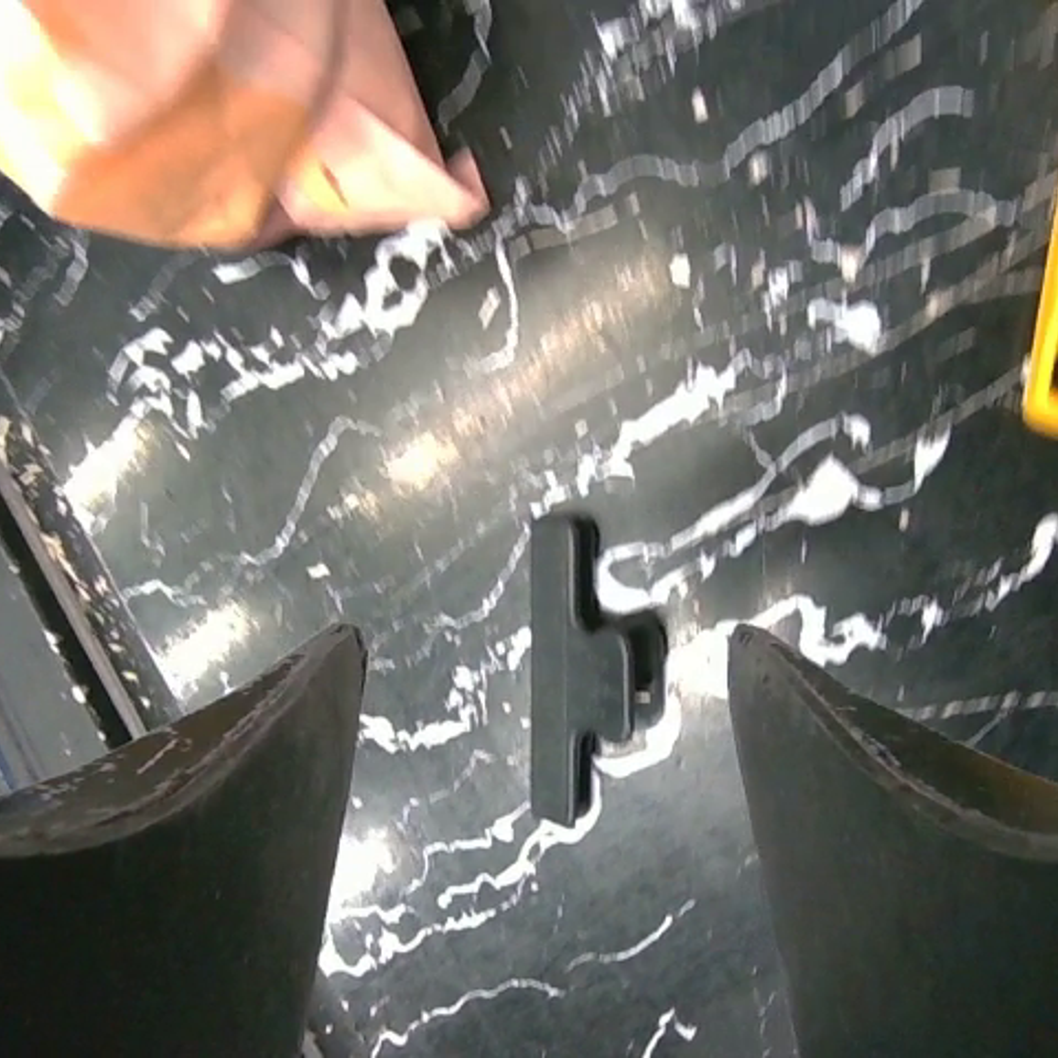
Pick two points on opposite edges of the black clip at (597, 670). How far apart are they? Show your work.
Physical size ≈ 4.4 cm
Opposite edges: (532, 670), (664, 670)
Size in pixels = 664 - 532 = 132 px
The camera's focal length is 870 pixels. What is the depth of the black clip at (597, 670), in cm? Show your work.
Depth = focal length · physical size / size in pixels = 870 · 4.4 / 132 = 29.0 cm
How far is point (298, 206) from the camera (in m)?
0.270
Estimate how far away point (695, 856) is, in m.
0.274
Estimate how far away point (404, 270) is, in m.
0.298
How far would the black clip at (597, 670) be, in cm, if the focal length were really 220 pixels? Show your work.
Depth = focal length · physical size / size in pixels = 220 · 4.4 / 132 = 7.3 cm
